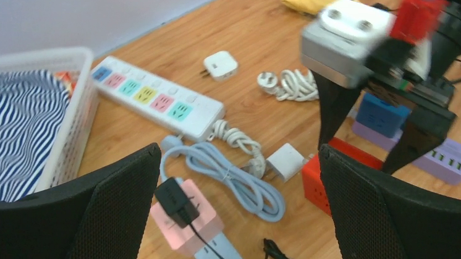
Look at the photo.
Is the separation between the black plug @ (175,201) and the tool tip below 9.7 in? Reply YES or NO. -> YES
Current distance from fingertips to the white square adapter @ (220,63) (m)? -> 0.412 m
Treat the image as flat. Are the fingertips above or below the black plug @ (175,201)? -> above
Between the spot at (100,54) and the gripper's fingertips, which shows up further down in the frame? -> the gripper's fingertips
